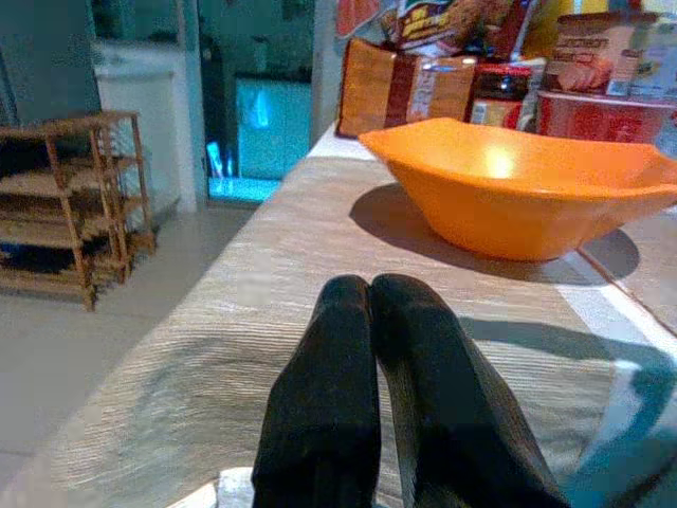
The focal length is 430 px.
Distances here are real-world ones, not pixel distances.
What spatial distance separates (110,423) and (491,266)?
0.209m

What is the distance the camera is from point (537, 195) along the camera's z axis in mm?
205

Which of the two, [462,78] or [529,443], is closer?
[529,443]

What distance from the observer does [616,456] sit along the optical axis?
0.199 m

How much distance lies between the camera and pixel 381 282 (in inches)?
3.91

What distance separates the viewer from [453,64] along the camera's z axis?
518 millimetres

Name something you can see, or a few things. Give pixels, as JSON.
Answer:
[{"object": "orange bowl", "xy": [517, 195]}]

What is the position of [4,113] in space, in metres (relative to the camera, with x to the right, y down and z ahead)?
(-0.883, -0.368, 1.114)

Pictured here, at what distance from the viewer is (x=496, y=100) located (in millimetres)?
492

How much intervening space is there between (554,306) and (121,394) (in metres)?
0.204

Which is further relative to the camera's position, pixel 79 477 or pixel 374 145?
pixel 374 145

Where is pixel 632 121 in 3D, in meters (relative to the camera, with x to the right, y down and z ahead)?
(0.286, -0.131, 0.420)

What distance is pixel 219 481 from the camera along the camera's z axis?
0.658 ft

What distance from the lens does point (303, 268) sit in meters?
0.233

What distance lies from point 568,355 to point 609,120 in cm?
34.6

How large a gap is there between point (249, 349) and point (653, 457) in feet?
0.636

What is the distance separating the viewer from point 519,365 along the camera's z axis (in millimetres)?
180
